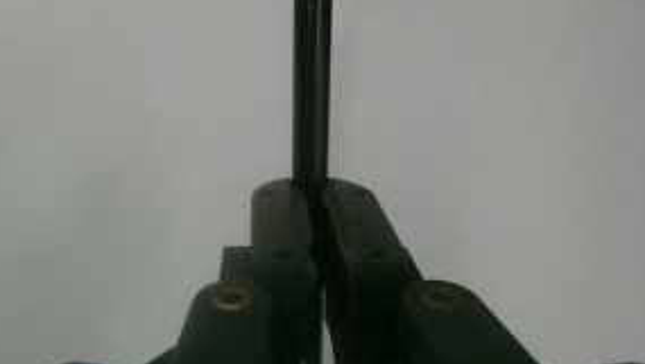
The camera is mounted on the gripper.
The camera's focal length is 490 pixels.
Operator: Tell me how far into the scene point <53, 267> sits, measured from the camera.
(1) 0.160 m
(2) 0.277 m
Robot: (1) 0.160 m
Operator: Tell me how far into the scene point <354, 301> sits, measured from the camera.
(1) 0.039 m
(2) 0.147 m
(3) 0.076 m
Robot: (3) 0.076 m
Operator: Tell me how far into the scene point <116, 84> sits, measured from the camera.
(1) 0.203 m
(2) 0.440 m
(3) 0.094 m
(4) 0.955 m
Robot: (1) 0.203 m
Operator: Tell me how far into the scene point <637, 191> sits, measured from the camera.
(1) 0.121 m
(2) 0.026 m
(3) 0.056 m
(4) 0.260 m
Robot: (4) 0.260 m
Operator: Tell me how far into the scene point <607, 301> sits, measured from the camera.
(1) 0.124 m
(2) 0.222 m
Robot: (2) 0.222 m
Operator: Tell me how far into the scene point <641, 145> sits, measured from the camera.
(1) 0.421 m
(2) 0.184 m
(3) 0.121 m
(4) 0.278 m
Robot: (4) 0.278 m
